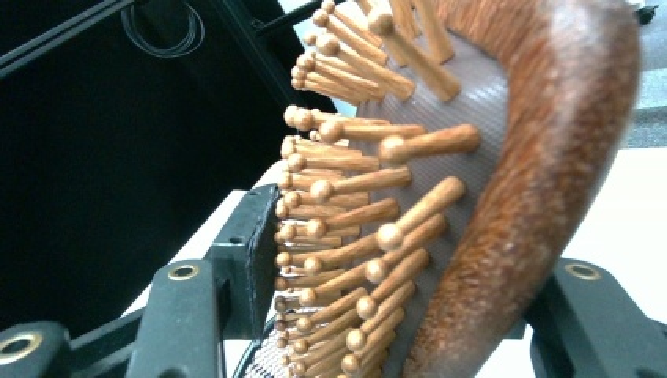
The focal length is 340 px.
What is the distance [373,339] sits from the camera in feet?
0.25

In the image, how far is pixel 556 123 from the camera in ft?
0.15

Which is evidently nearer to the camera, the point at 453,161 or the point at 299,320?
the point at 453,161

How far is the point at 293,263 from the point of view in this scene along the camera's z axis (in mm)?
86

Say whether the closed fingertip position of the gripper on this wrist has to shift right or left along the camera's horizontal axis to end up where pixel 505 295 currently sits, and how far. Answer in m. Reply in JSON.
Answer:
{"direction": "right", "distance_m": 0.018}

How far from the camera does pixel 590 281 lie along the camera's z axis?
69 mm

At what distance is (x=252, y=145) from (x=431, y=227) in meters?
1.52

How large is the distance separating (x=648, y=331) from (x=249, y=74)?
143.8 cm

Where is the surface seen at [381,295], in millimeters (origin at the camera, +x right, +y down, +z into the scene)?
(10, 23, 72)

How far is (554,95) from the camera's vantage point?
4.6cm

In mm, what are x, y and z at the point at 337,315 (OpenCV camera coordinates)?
(1, 31, 83)

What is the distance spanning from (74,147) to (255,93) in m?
0.65

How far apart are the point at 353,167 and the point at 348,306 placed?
33mm

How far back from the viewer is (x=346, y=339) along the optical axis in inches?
3.09

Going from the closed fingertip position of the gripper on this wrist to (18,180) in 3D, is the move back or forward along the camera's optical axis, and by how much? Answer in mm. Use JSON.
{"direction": "forward", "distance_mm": 838}

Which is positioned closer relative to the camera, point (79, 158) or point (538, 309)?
point (538, 309)

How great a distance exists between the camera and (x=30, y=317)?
0.99 metres

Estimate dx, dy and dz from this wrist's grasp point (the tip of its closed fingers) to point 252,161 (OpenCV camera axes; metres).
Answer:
(-0.367, -0.127, 1.415)

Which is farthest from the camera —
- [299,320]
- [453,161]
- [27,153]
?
[27,153]

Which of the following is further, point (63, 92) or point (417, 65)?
point (63, 92)

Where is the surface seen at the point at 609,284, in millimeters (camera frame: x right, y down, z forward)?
(56, 19, 68)

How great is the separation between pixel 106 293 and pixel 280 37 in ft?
3.55

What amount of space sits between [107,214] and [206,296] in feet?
4.20

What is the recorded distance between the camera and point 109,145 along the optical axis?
3.680 feet

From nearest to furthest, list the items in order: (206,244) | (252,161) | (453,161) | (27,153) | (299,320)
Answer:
(453,161), (299,320), (206,244), (27,153), (252,161)

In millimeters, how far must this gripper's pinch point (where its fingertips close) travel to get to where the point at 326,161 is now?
34

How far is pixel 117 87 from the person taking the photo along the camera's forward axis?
3.715 ft
